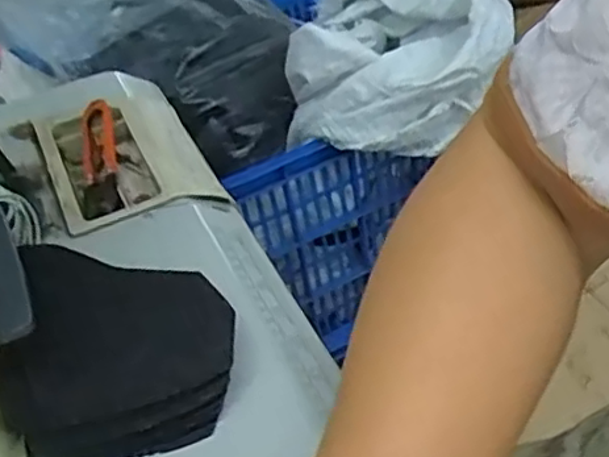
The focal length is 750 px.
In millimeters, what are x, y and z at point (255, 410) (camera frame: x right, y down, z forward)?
(-23, 87, 361)

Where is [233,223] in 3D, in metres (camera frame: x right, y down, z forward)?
(-0.045, -0.003, 0.489)

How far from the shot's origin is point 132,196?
1.710 ft

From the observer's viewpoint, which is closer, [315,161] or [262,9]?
[315,161]

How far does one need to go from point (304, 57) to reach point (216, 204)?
29.7cm

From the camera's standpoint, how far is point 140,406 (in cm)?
34.1

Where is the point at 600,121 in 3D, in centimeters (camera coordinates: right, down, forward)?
(10.6, -3.8, 26.1)

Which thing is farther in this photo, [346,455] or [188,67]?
[188,67]

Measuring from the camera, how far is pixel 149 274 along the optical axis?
1.294 ft

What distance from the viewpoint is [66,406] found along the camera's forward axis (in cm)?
34.2

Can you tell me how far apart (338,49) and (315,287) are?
0.924 ft

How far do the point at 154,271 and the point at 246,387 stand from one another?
0.262 ft

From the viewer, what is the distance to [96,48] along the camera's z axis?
0.796 metres

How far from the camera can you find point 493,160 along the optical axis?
0.996ft

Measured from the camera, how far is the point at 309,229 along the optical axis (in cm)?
82.8

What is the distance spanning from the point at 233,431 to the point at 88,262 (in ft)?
0.401

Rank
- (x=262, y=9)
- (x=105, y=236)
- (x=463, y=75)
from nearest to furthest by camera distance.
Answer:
(x=105, y=236), (x=463, y=75), (x=262, y=9)

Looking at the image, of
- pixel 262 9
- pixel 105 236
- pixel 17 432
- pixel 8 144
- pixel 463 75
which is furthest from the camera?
pixel 262 9

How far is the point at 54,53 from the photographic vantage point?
0.808 metres

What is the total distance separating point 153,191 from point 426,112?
32.8 centimetres

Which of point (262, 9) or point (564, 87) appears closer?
point (564, 87)

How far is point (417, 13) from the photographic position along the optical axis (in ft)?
2.962

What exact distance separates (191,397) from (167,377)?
15 mm
